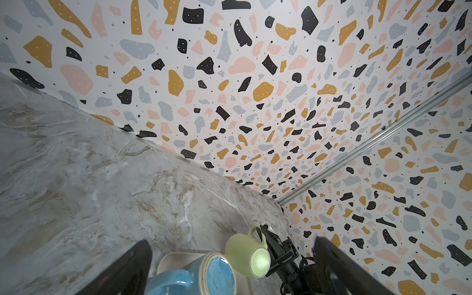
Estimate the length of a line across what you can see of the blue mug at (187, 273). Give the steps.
Real span ≈ 12.3 cm
Edge pixels: (160, 273), (233, 273)
Apparent span = 233 - 160 = 73 px
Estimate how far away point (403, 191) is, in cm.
70.3
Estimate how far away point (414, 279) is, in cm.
59.8
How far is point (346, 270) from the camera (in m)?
0.067
